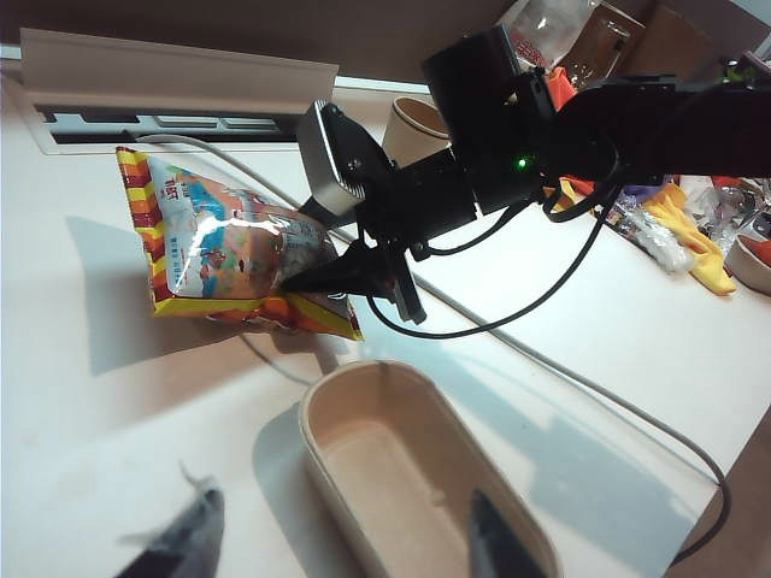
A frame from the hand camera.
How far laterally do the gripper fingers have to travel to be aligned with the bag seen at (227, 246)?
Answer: 95 millimetres left
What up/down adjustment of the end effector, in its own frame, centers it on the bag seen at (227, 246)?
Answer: 57 millimetres down
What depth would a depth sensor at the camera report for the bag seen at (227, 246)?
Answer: 330 millimetres
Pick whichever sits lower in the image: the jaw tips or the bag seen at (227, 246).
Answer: the jaw tips
